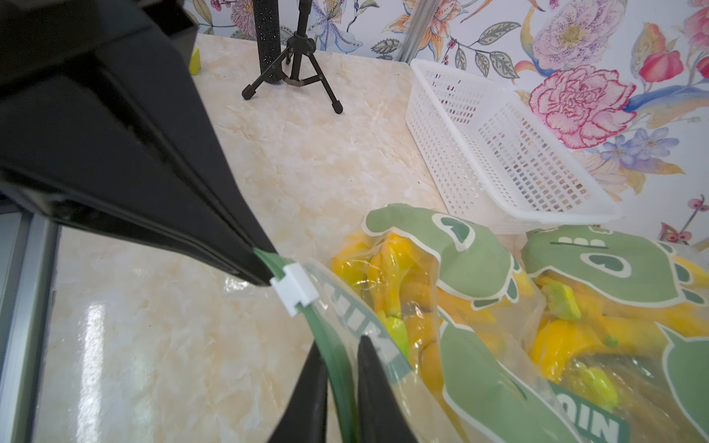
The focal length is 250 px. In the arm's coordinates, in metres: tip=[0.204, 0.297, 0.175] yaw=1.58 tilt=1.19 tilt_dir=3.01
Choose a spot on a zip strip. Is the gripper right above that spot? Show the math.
Zip strip: pixel (321, 326)
Where the gripper would land: (347, 353)
Offset right in the image ≈ -0.015 m
Offset up in the image ≈ 0.003 m
Image right, in the arm's axes = (cos(yaw), sin(yaw)) = (cos(1.58), sin(1.58)) = (-0.009, 1.000)
Image up, in the arm's axes = (-sin(yaw), cos(yaw)) = (-1.000, -0.009)
Move = offset right × image right + offset up × image up = -0.015 × (-0.009, 1.000) + 0.003 × (-1.000, -0.009) = (-0.003, -0.015) m
New position = tip + move = (0.204, 0.297) + (-0.003, -0.015) = (0.201, 0.282) m
Length of the move = √((-0.003)² + (-0.015)²) = 0.015 m
Lined up (within 0.02 m)? 0.015 < 0.02, so yes
